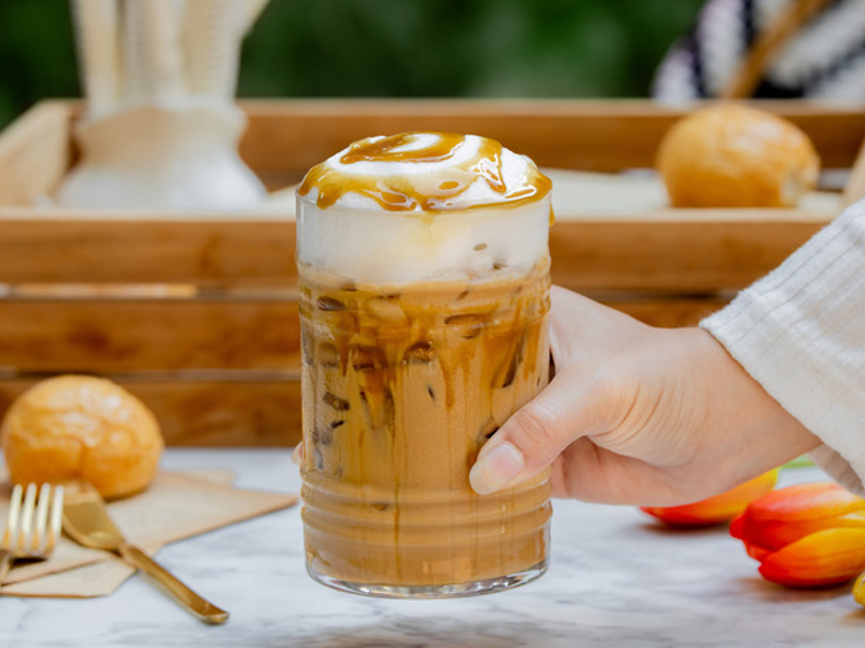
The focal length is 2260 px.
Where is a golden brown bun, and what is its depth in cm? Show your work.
Pixel: (82, 435)
Endpoints: (2, 425), (163, 449)
Size in the image = √((163 - 2)² + (449 - 425)²) = 163 px
Physical size ≈ 6.2 cm
Depth = focal length × physical size / size in the image = 2260 × 6.2 / 163 = 86.0 cm
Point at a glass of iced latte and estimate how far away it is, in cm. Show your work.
Pixel: (418, 364)
Endpoints: (413, 595), (427, 133)
Size in the image = √((427 - 413)² + (595 - 133)²) = 462 px
Physical size ≈ 13.9 cm
Depth = focal length × physical size / size in the image = 2260 × 13.9 / 462 = 68.0 cm
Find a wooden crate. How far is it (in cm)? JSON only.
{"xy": [239, 271], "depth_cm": 95.6}
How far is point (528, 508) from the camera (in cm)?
70.5
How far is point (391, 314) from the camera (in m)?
0.666
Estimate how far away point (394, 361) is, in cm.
67.1
